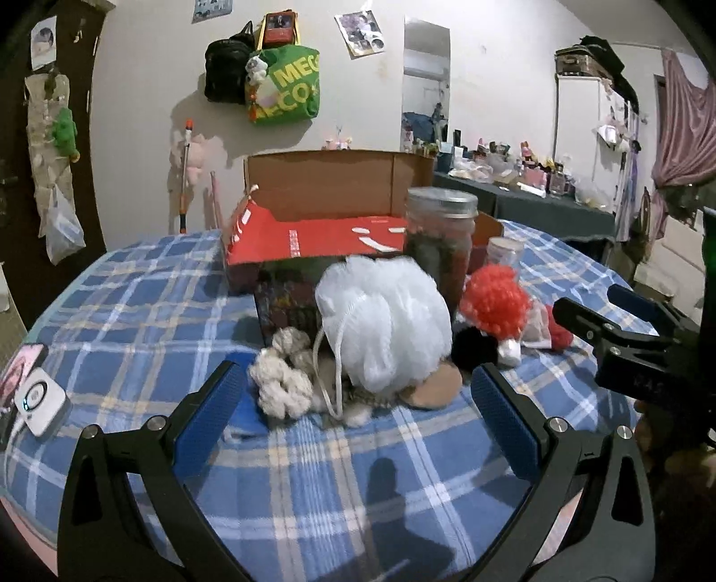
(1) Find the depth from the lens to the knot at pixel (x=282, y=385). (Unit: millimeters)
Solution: Looks like 163 mm.
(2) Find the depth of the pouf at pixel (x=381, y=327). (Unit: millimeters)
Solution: Looks like 151 mm.
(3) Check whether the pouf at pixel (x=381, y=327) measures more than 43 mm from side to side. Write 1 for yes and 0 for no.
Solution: 1
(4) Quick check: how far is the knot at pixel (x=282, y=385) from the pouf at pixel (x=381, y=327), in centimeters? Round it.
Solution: The distance is about 7 cm.
